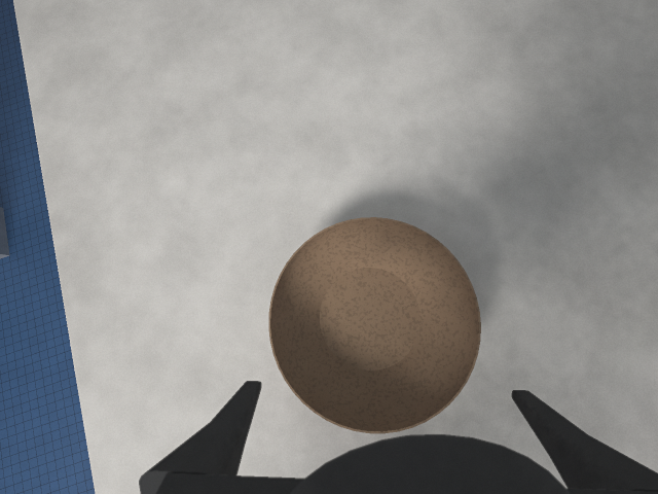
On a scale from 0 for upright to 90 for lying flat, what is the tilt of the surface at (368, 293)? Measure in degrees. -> 90
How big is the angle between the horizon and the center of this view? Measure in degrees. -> 79
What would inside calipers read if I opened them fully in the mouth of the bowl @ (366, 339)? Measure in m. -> 0.12
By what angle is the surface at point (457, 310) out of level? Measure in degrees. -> 53
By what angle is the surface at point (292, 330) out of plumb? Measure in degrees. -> 42
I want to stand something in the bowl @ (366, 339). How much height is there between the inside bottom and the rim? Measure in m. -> 0.03
